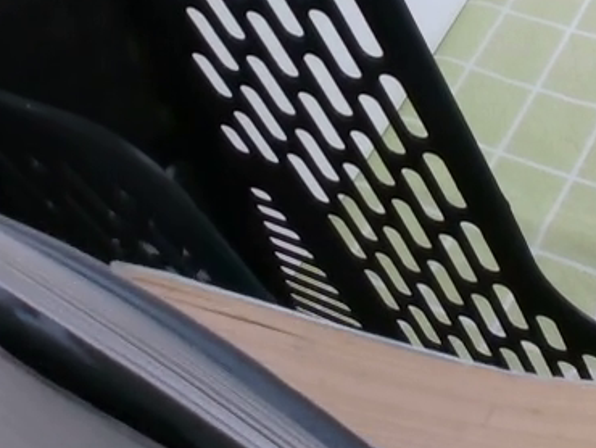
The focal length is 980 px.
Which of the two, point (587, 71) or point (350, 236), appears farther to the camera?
point (587, 71)

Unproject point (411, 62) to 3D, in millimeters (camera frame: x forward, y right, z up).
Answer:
(257, 30, 43)

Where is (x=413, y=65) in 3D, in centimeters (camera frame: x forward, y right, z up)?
(25.8, 3.1, 4.2)

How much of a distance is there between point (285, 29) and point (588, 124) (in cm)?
25.6

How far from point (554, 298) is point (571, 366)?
4.2 cm

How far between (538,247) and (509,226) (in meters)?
0.167

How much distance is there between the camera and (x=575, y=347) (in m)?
0.327

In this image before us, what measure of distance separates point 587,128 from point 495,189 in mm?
225

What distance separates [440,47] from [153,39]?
0.254 m

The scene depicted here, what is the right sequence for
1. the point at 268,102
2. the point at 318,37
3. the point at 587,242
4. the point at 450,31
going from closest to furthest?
the point at 318,37 → the point at 268,102 → the point at 587,242 → the point at 450,31

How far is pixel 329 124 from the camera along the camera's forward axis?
0.325 meters

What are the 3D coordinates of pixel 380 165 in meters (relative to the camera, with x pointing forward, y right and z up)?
(0.328, 0.028, 0.020)

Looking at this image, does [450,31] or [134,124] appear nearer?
[134,124]

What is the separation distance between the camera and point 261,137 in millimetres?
344

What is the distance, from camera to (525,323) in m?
0.338

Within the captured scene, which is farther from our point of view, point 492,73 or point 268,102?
point 492,73

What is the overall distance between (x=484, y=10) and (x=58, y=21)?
319mm

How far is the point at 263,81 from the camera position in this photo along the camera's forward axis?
31.5 centimetres

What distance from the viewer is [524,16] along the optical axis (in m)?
0.538

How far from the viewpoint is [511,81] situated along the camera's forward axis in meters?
0.514

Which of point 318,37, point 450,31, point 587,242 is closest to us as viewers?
point 318,37

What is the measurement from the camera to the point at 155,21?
0.311 meters

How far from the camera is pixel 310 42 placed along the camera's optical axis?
27.9 cm
